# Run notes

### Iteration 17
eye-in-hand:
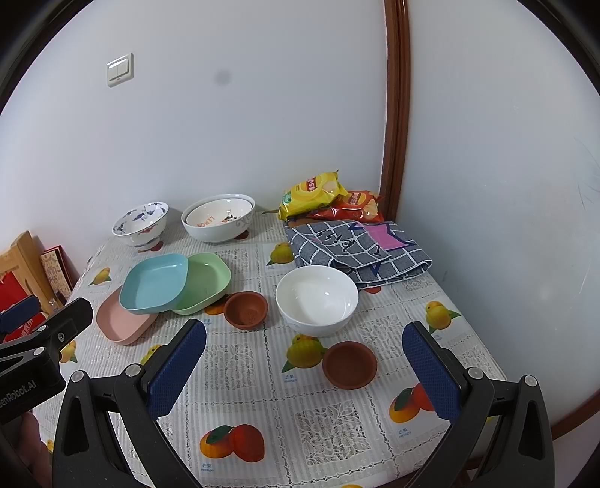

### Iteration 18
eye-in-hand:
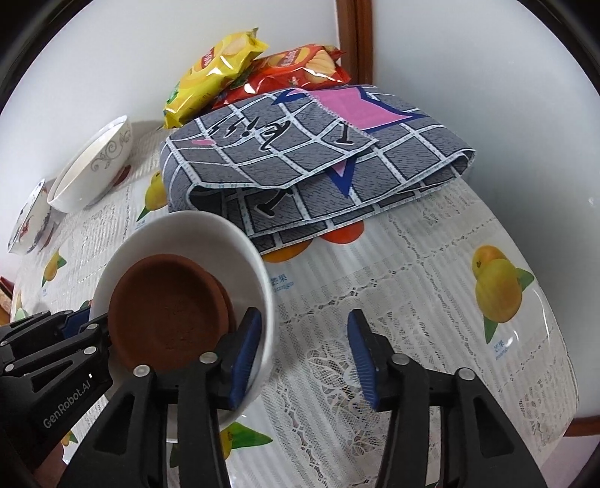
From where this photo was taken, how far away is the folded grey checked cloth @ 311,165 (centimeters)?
16.0 cm
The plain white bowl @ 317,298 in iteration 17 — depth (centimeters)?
38.5 cm
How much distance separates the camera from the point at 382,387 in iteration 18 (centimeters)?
6.5 cm
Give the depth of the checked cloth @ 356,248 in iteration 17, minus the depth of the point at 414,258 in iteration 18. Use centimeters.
32.3 cm
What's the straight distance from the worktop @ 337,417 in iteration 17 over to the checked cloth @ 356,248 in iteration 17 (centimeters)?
33.0 cm
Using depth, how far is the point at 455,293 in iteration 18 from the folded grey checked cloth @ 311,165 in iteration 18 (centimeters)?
13.9 cm
